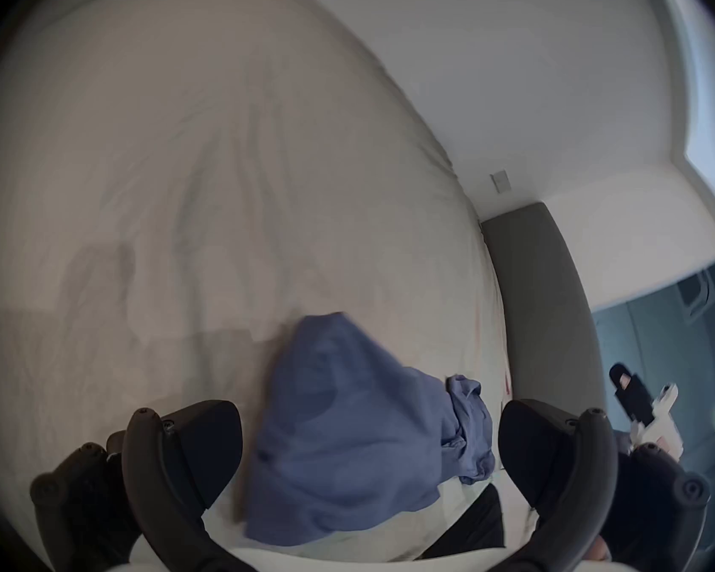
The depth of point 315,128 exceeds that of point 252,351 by twelve centimetres.
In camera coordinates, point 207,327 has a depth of twelve centimetres.
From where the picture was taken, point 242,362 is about thirteen centimetres away.
